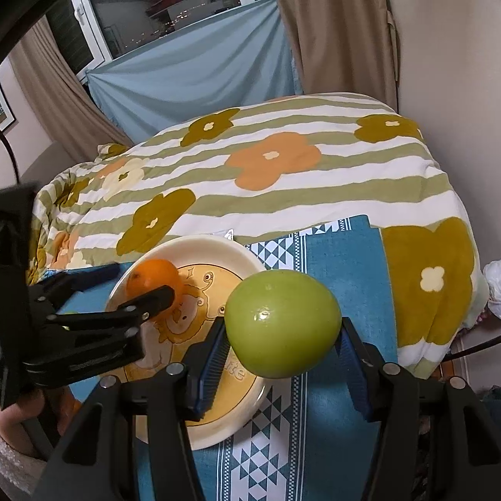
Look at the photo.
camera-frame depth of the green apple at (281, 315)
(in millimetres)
It's roughly 87 millimetres from the lens.

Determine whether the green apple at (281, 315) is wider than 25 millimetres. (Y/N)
Y

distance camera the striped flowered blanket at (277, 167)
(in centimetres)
About 62.4 centimetres from the camera.

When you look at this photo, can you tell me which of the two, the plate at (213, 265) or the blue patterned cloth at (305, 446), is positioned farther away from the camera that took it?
The plate, I'd say.

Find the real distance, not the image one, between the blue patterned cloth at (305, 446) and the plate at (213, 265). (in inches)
About 7.3 inches, straight-line.

